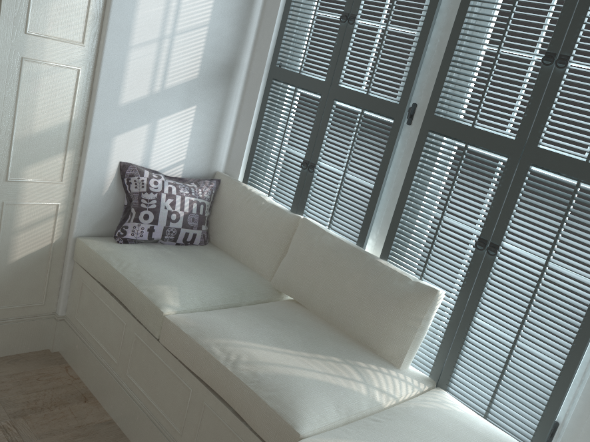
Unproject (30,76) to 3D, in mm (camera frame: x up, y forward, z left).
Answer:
(581, 2413, 1064)

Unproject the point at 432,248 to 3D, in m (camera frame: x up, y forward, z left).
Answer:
(-0.11, 2.28, -0.53)

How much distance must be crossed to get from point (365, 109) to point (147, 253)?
1.17 metres

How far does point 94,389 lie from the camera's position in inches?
105

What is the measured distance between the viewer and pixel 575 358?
190cm

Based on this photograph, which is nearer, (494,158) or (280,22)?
(494,158)

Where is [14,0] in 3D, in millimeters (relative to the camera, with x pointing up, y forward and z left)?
(836, 2272, 1061)

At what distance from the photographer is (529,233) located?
6.59ft

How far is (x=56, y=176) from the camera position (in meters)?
2.63

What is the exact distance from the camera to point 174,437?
2.22 m

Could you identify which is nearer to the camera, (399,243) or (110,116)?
(399,243)

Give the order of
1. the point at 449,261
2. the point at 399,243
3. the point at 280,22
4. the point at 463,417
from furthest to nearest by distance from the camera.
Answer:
the point at 280,22 → the point at 399,243 → the point at 449,261 → the point at 463,417

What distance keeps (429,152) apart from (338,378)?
3.05 feet

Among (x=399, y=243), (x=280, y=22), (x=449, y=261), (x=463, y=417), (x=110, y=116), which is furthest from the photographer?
(x=280, y=22)

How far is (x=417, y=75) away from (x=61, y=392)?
6.70 ft

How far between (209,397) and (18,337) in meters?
1.23

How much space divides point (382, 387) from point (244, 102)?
66.5 inches

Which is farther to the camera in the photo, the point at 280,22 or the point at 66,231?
the point at 280,22

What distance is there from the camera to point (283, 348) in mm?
2157

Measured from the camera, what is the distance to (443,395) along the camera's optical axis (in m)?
2.17

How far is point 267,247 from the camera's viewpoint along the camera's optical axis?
9.09 feet

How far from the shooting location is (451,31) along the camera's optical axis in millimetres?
2216

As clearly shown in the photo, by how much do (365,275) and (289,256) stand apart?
0.43 metres
